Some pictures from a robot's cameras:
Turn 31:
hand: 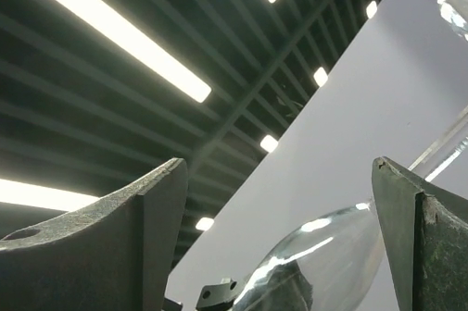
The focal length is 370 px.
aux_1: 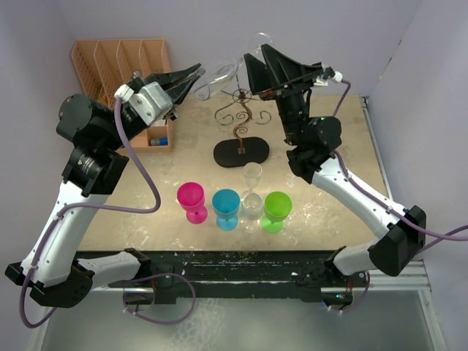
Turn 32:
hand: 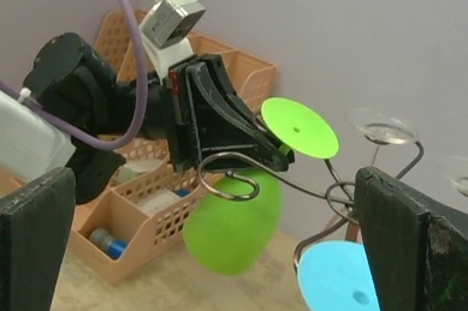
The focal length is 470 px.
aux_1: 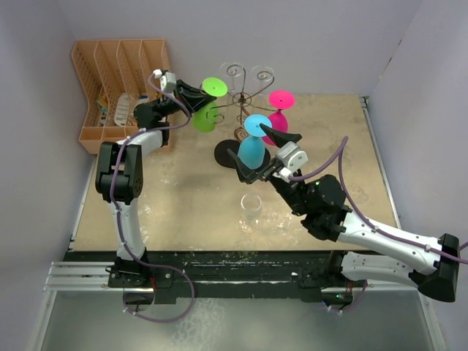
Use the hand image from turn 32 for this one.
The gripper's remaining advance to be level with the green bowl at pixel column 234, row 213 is 13 centimetres.
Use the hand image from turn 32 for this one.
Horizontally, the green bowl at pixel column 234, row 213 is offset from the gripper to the right.
